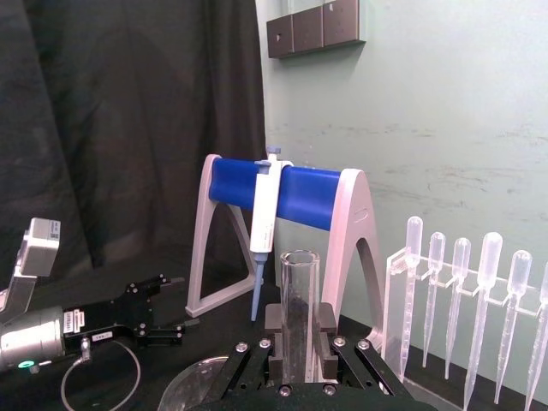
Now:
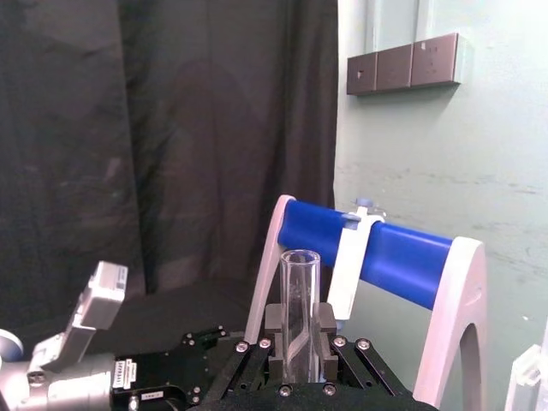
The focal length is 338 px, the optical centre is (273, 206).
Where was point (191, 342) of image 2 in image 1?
[134, 290]
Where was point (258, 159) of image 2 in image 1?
[190, 127]
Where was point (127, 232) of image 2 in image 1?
[63, 209]
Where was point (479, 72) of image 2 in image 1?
[380, 30]
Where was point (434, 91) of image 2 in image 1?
[345, 50]
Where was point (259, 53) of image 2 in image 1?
[178, 20]
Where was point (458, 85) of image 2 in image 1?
[364, 43]
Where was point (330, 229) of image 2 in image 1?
[250, 178]
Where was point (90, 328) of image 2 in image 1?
[31, 276]
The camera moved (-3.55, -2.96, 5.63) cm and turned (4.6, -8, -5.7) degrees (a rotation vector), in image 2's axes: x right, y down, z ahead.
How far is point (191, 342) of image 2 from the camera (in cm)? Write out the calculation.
Same point in image 1: (134, 290)
Lens distortion: small
With the camera's turn undone = (134, 290) rotated by (-4.6, 8, 5.7) degrees = (176, 303)
Shift in y = 303 - 342 = -39 px
Pixels from centre = 303 - 206 = 97 px
Depth = (focal length · move down - pixels from centre · move ahead) / shift = (338 · (-2.96) - 97 · 5.63) / (-39) = (-1000.48 - 546.11) / (-39) = -1546.59 / (-39) = 39.7 cm
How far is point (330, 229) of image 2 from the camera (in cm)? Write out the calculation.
Same point in image 1: (250, 178)
Lens distortion: small
With the camera's turn undone = (250, 178) rotated by (-4.6, 8, 5.7) degrees = (299, 205)
Shift in x = 299 - 330 = -31 px
Pixels from centre = 299 - 273 = 26 px
Depth = (focal length · move right - pixels from centre · move ahead) / shift = (338 · (-3.55) - 26 · 5.63) / (-31) = (-1199.9 - 146.38) / (-31) = -1346.28 / (-31) = 43.4 cm
